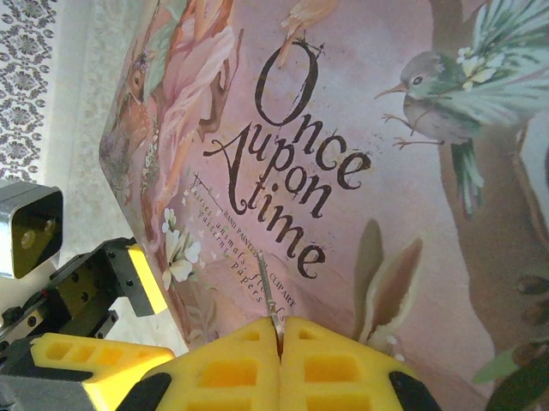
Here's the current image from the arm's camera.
* **sensor-to-pixel column 54, row 116 distance:** 24.1 in
* **viewer distance to the thin greyish metal key at column 268, row 295:** 4.6 in
* **true distance the thin greyish metal key at column 268, row 295 to pixel column 153, row 44:** 6.1 in
* **pixel column 192, row 265 vs pixel column 499, row 37 farther:** pixel column 192, row 265
